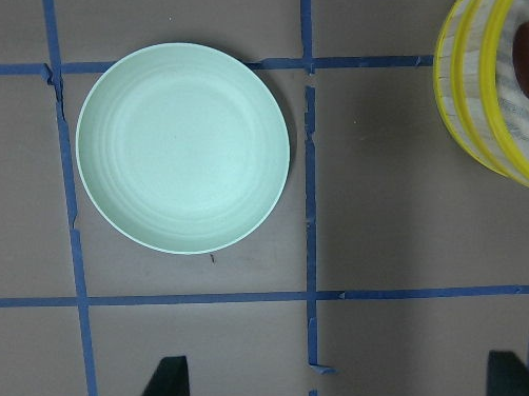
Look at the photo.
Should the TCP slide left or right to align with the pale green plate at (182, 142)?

Left, judging by the image.

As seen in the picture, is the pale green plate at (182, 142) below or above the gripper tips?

In the picture, the pale green plate at (182, 142) is above the gripper tips.

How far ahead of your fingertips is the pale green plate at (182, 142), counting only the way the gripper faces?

Around 33.0 centimeters to go.

